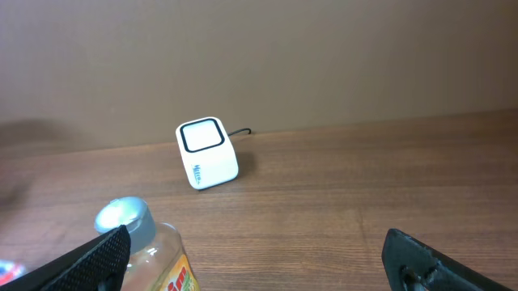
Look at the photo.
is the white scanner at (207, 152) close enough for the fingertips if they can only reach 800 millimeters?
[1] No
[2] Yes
[2] Yes
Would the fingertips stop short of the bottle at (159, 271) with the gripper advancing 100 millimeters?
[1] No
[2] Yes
[1] No
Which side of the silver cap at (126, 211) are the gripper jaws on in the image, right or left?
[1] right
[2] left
[1] right
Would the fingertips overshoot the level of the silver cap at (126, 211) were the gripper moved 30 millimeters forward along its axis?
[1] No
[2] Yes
[1] No
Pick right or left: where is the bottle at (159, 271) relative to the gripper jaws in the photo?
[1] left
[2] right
[1] left
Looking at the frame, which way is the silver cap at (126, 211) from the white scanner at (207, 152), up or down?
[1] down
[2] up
[1] down
